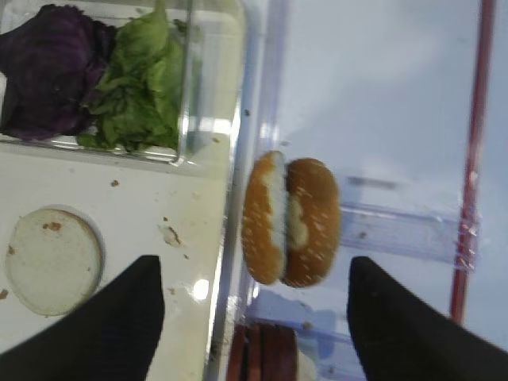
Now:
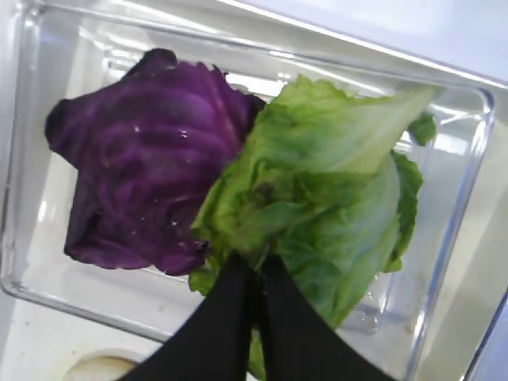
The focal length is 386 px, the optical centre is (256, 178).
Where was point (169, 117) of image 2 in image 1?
[49, 32]
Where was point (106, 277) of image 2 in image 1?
[32, 159]
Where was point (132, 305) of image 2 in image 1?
[50, 174]
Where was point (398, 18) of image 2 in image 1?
out of view
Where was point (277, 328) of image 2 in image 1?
on the gripper
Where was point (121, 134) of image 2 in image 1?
[25, 45]
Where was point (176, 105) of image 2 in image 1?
[53, 26]
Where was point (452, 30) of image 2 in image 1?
out of view
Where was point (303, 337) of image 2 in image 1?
on the gripper
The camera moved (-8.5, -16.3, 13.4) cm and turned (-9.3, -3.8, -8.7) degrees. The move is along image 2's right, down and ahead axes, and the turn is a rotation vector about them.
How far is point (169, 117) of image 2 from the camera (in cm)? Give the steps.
Match in image 1: (49, 32)
Lens distortion: small
With the camera's turn undone = (49, 32) rotated by (9.3, 3.8, 8.7) degrees = (95, -69)
Parallax in y = -69 - 117 = -186 px
Pixels from centre = -69 - 178 = -247 px
Depth = (focal length · move down - pixels from centre · move ahead) / parallax = (386 · (-16.3) - (-247) · 13.4) / (-186) = (-6291.8 - (-3309.8)) / (-186) = -2982 / (-186) = 16.0 cm
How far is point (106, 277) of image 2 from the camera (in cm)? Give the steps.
Match in image 1: (32, 159)
Lens distortion: small
With the camera's turn undone = (32, 159) rotated by (9.3, 3.8, 8.7) degrees = (69, 65)
Parallax in y = 65 - 277 = -212 px
Pixels from centre = 65 - 178 = -113 px
Depth = (focal length · move down - pixels from centre · move ahead) / parallax = (386 · (-16.3) - (-113) · 13.4) / (-212) = (-6291.8 - (-1514.2)) / (-212) = -4777.6 / (-212) = 22.5 cm
